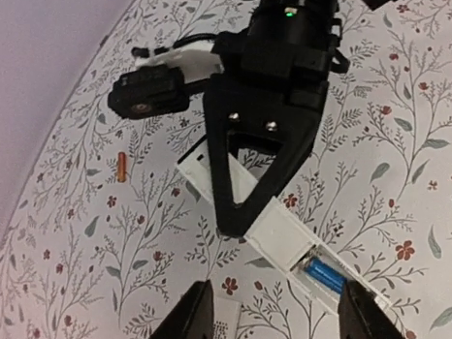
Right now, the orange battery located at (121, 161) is 378 millimeters from the gripper tips.
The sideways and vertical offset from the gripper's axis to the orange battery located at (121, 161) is 207 millimeters to the left and 125 millimeters down.
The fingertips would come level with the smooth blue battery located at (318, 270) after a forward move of 60 millimeters.
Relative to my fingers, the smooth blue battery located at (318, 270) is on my right.
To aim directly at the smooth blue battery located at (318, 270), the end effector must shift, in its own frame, down.
